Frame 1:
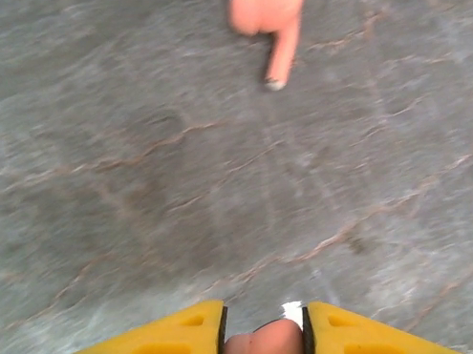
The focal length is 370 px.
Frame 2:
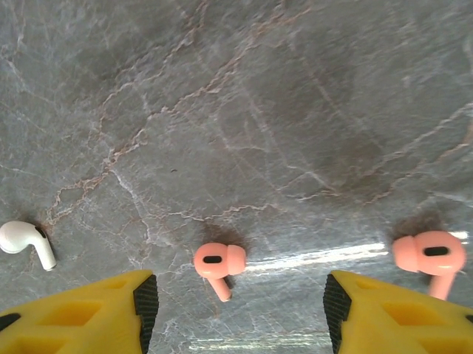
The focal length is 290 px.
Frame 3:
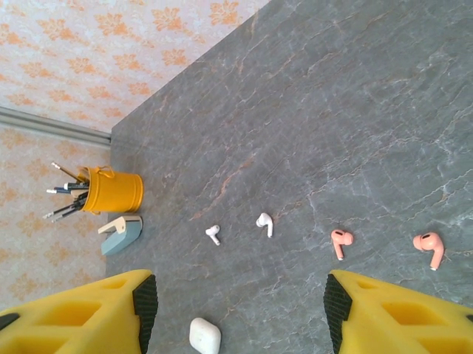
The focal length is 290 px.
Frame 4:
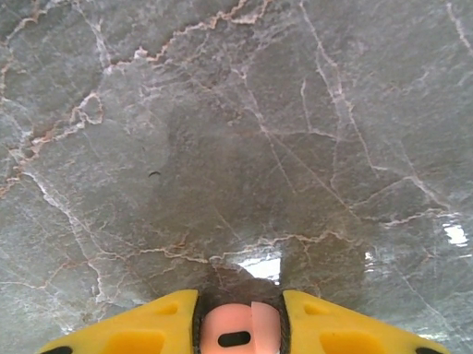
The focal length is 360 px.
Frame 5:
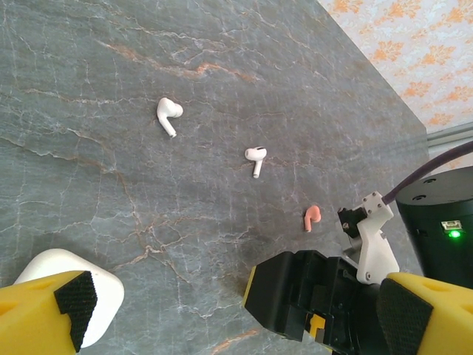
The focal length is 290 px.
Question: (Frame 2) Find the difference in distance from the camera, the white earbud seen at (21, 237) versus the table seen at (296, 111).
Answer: about 0.042 m

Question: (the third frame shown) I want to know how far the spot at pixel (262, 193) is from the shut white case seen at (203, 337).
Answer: about 0.229 m

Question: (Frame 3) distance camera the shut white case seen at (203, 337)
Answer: about 0.421 m

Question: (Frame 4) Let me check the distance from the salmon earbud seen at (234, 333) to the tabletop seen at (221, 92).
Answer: about 0.055 m

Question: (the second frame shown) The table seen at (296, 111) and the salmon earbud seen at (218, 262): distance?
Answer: about 0.068 m

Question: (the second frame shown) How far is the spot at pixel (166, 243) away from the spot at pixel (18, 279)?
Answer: about 0.110 m

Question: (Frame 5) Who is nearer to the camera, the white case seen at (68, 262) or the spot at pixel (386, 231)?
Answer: the white case seen at (68, 262)

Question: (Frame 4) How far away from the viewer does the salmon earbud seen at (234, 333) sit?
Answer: about 0.085 m

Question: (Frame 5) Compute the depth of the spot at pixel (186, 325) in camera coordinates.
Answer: about 0.229 m

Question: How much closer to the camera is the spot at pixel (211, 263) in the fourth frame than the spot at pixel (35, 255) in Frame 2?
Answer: 0.073 m

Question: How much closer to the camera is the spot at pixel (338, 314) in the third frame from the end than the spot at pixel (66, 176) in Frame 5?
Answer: 0.113 m

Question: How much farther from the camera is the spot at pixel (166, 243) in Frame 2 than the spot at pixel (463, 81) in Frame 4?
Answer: 0.070 m

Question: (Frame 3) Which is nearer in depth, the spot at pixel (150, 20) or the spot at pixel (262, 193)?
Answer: the spot at pixel (262, 193)

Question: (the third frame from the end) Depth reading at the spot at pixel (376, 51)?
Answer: about 0.324 m

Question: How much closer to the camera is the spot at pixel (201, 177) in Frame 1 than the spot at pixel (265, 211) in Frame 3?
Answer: 0.279 m

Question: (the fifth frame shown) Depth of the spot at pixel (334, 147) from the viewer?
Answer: about 0.429 m

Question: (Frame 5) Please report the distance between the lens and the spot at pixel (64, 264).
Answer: about 0.169 m

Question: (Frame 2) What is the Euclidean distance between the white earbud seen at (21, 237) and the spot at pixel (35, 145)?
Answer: about 0.050 m

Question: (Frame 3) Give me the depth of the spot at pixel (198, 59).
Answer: about 0.572 m

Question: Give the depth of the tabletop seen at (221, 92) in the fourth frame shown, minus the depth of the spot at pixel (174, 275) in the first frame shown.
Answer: -0.048 m

